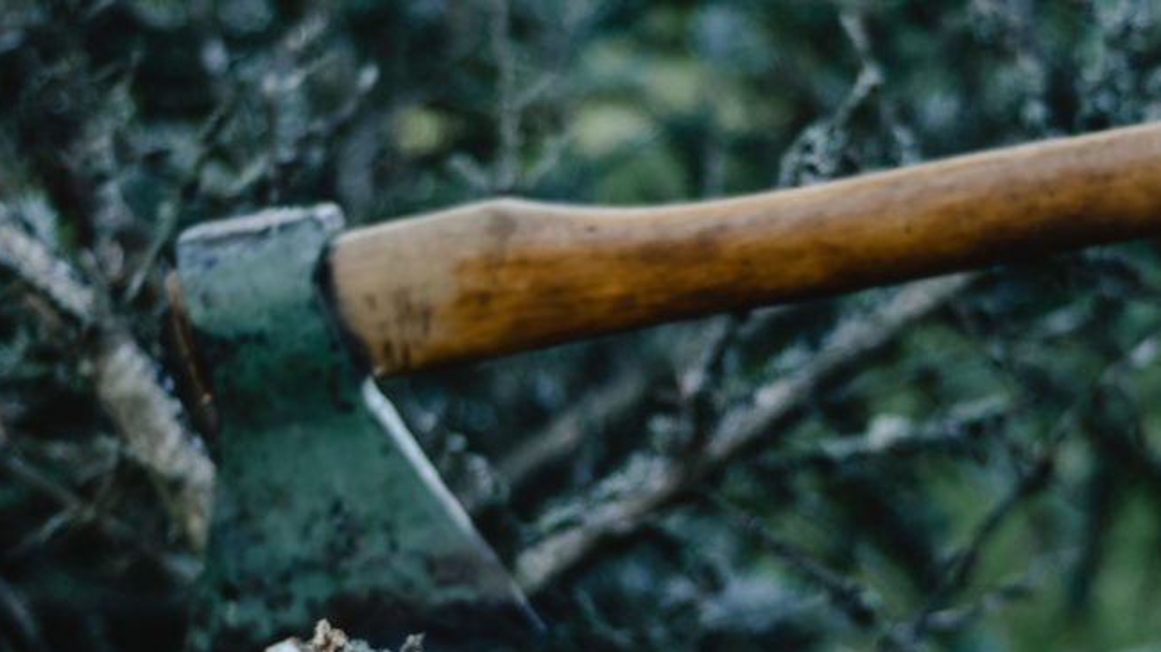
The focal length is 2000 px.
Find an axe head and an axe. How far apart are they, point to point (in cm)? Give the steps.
Axe head: pixel (312, 470), depth ≈ 57.3 cm
Axe: pixel (617, 274), depth ≈ 57.8 cm
Offset across the image ≈ 10.4 cm
Depth offset = 57.8 - 57.3 = 0.5 cm
Total distance = sqrt(offset across the image^2 + depth offset^2) = sqrt(10.4^2 + 0.5^2) = 10.4 cm
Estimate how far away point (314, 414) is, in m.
0.573
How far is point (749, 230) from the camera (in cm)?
57.6
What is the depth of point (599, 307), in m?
0.580
